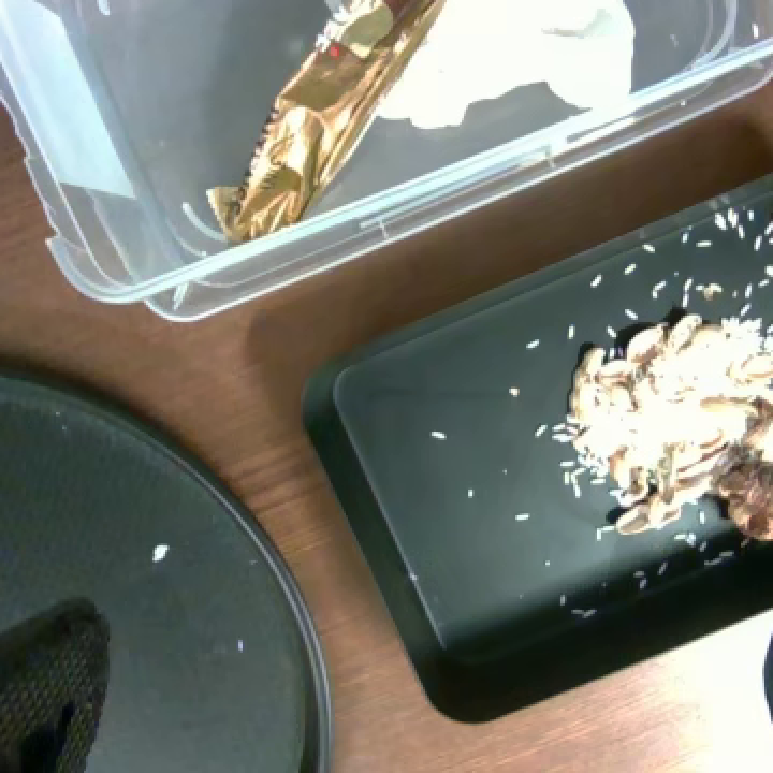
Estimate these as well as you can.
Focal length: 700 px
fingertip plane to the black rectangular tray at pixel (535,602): 0.21 metres
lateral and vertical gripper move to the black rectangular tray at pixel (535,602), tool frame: right 0.05 metres, down 0.18 metres
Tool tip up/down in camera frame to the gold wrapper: up
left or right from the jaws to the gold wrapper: left
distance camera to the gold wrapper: 0.28 metres
